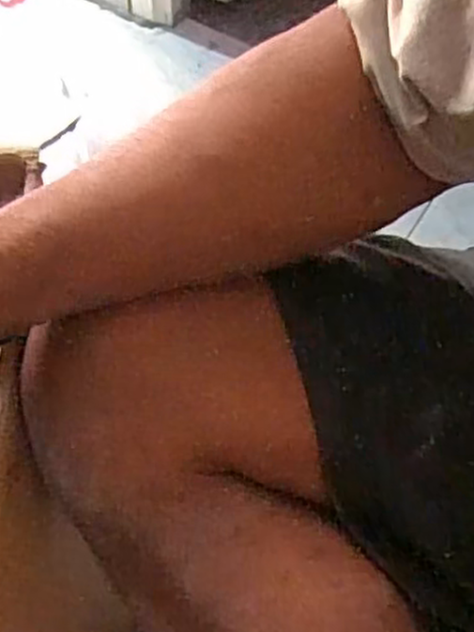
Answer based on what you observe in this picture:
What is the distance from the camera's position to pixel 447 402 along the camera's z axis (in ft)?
1.53

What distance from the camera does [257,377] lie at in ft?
1.23

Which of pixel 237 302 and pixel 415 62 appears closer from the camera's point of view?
pixel 415 62

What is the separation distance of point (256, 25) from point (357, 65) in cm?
65.3

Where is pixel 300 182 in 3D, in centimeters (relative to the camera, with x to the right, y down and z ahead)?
(2.8, -6.0, 34.6)

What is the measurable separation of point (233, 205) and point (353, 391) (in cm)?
16.9

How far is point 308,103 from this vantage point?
32.7 centimetres

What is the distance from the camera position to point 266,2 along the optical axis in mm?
922

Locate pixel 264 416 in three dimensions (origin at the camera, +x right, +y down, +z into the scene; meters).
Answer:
(0.012, 0.049, 0.376)

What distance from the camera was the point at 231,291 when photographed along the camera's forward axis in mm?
362

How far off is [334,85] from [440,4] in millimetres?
58

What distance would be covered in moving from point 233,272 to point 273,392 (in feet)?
0.21

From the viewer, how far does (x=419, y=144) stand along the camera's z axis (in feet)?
1.10

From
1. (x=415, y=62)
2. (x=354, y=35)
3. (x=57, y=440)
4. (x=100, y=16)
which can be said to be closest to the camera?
(x=415, y=62)

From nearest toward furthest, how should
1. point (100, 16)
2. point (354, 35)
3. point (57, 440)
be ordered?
point (354, 35), point (57, 440), point (100, 16)

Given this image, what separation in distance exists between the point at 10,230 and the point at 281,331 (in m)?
0.14

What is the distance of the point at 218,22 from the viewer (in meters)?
0.91

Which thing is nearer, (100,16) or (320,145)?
(320,145)

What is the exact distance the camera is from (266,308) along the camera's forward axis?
1.211 feet

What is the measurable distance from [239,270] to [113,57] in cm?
56.5

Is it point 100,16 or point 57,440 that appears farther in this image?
point 100,16

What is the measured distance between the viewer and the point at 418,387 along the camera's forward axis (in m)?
0.46

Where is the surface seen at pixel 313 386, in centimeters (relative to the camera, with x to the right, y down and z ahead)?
(4.4, 4.1, 45.7)
